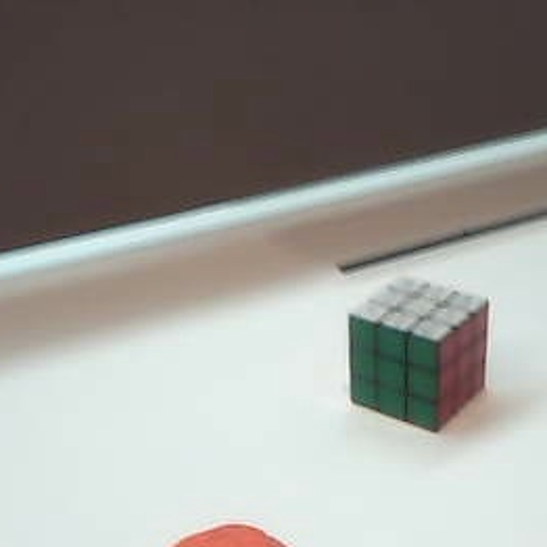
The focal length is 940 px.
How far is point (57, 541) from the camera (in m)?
0.443
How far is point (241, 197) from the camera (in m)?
0.767
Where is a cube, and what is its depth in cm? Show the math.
Location: (418, 333)
Opposite edges: (348, 336), (482, 369)
Span in the image = sqrt((482 - 348)^2 + (369 - 336)^2) = 138 px
True span: about 7.7 cm
Distance = focal length * true span / span in the image = 940 * 7.7 / 138 = 52.4 cm
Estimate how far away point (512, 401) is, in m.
0.531
